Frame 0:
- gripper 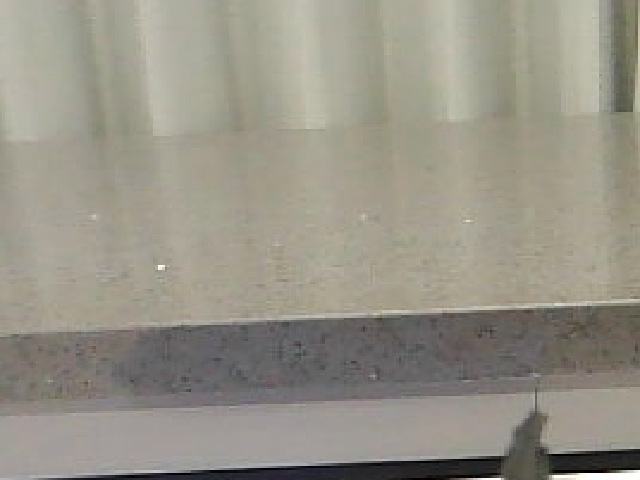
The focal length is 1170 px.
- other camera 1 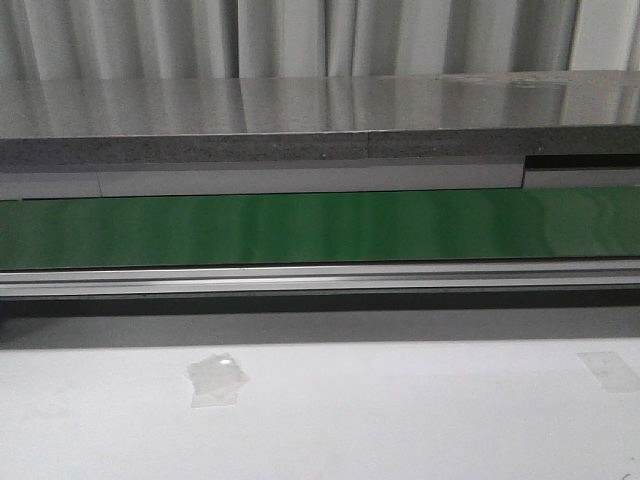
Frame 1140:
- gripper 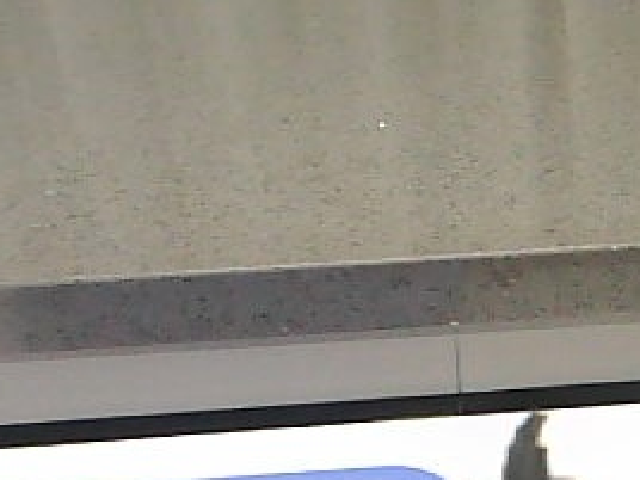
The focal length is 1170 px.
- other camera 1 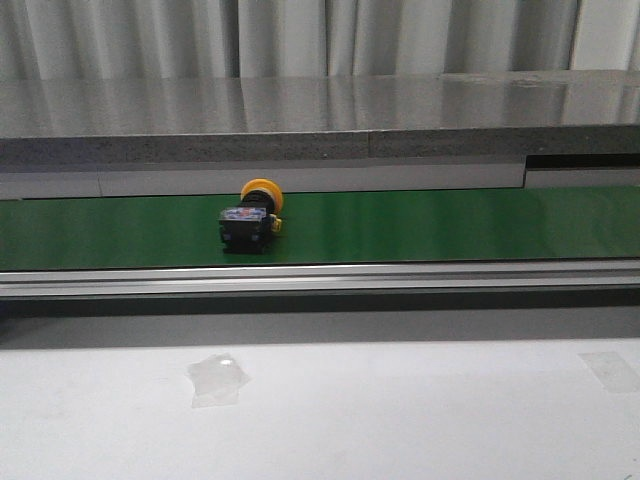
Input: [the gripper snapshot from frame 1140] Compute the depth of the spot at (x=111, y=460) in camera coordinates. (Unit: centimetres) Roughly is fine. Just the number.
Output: 62
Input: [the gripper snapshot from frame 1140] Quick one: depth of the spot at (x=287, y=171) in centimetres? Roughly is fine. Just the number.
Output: 69
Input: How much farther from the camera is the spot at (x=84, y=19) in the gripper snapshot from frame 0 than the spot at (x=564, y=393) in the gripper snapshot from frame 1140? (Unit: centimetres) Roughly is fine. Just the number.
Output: 65
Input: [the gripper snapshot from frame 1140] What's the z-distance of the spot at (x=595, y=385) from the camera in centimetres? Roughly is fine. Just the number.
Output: 60
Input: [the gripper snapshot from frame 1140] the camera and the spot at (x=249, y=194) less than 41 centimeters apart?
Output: no
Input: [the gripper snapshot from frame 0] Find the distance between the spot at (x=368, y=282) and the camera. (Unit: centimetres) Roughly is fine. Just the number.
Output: 66
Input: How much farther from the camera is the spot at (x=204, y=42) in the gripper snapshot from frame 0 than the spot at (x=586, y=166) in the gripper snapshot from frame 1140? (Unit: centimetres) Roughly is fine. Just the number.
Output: 58
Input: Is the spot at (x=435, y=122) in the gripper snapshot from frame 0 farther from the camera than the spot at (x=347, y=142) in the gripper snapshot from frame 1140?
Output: yes
